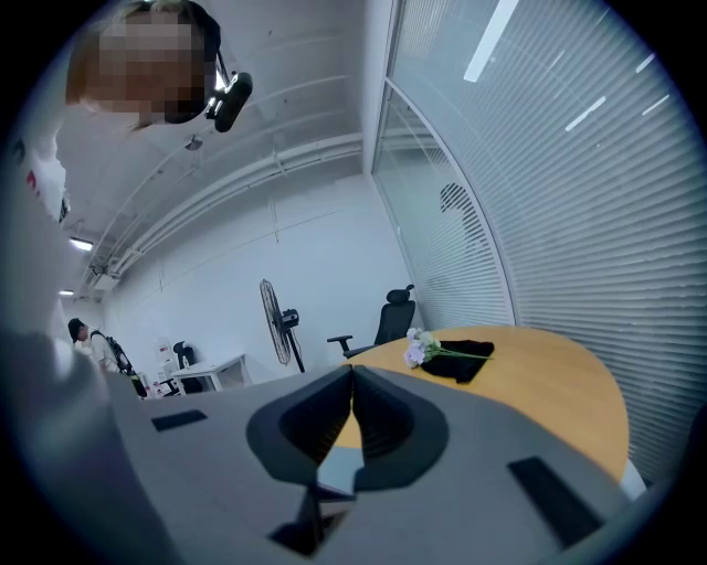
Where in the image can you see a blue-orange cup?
Not visible
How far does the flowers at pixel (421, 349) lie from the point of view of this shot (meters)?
0.52
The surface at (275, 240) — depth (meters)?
1.98
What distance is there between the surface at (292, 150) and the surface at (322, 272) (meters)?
1.46
